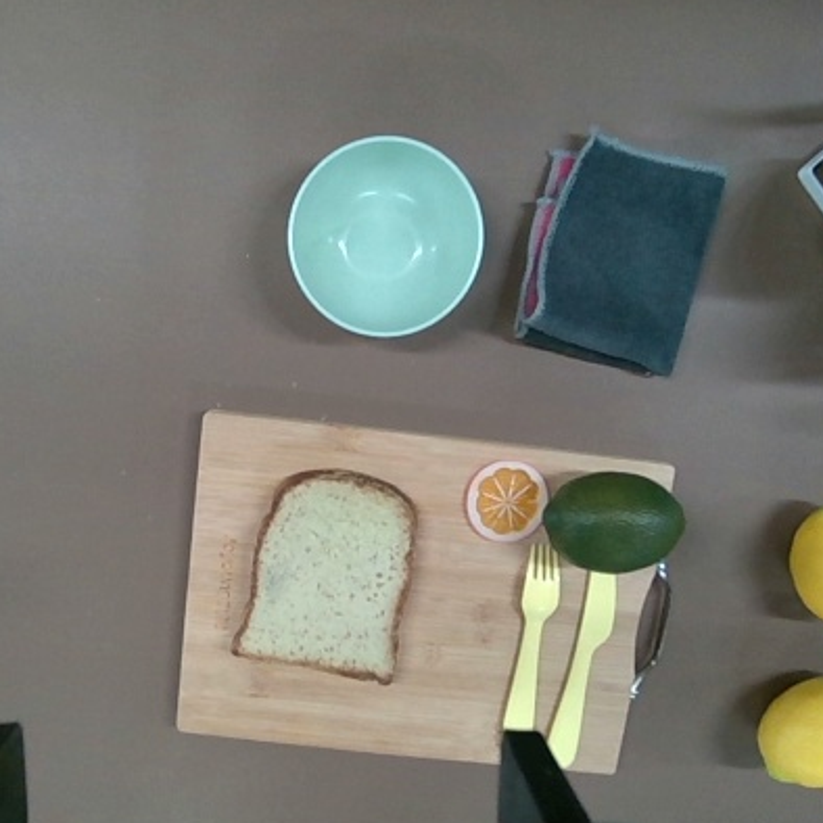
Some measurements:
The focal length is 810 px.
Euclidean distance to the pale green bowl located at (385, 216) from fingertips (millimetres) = 424
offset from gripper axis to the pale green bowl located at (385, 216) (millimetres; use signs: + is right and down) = [55, -172]
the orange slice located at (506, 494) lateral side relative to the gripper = right
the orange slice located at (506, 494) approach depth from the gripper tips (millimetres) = 392
